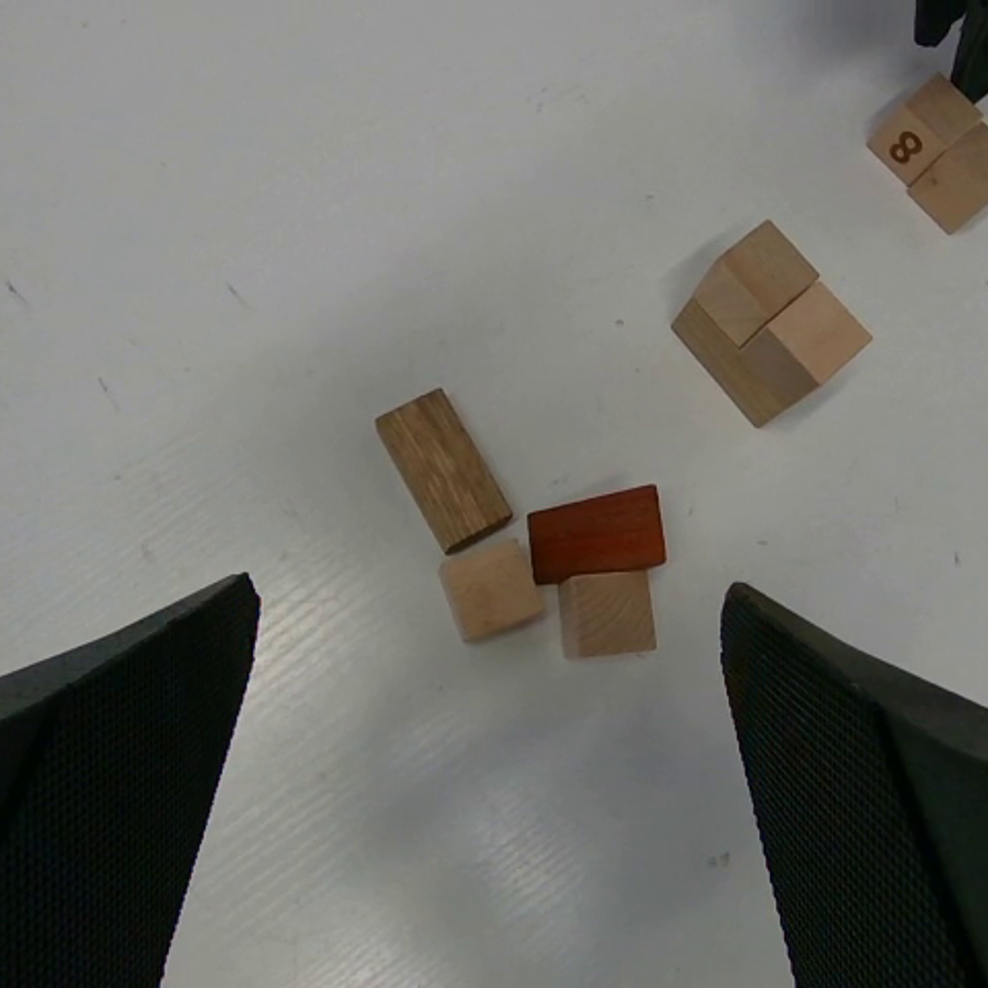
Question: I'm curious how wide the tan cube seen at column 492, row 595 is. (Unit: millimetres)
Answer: roughly 30 millimetres

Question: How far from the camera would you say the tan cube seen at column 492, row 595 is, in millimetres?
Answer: roughly 292 millimetres

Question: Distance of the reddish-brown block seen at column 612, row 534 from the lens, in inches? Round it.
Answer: roughly 12 inches

